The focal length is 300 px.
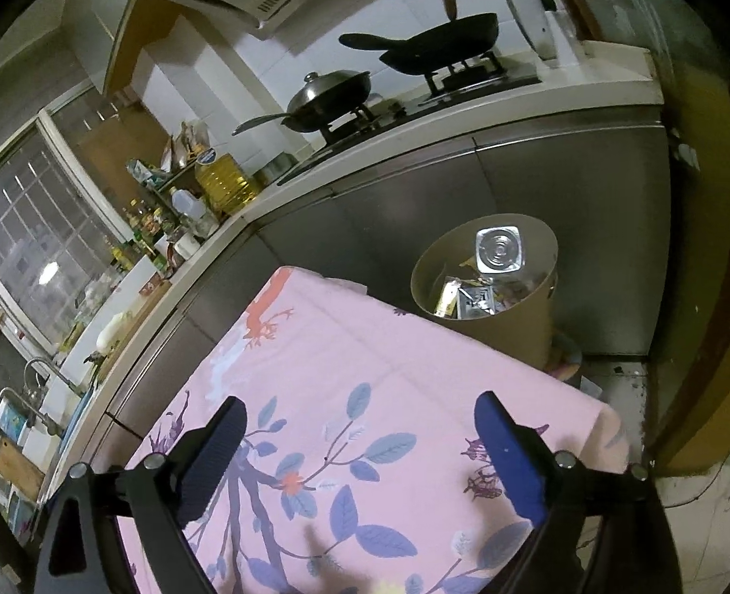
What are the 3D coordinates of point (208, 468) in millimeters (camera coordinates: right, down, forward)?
(-51, 56, 78)

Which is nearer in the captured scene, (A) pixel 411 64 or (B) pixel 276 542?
(B) pixel 276 542

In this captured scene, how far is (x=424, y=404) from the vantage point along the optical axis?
0.245 meters

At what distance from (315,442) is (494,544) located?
7.65 inches

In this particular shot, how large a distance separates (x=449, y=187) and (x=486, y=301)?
311 mm

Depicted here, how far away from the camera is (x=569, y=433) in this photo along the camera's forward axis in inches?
6.47

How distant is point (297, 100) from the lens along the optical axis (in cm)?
71.0

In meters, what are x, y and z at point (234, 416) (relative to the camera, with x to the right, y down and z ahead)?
(-0.050, 0.045, 0.102)

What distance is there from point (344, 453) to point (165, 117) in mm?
1614

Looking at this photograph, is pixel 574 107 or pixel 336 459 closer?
pixel 336 459

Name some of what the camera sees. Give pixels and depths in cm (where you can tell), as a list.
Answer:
- beige round trash bin (530,335): 33.3 cm
- clear plastic bottle (499,249)

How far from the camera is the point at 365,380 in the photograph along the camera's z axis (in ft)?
0.978

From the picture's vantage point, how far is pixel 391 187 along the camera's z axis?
61.3cm

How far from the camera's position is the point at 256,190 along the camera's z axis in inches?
44.02

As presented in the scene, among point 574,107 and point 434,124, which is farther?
point 434,124

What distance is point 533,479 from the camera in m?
0.063

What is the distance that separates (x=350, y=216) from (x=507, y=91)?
1.542 ft

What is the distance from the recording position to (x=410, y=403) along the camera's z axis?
0.253 meters
